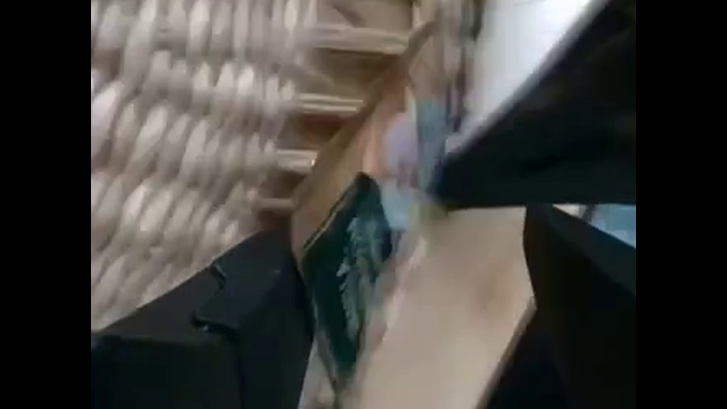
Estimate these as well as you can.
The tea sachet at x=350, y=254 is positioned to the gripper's left.
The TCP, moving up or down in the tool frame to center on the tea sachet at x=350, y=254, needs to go 0.6 cm down.
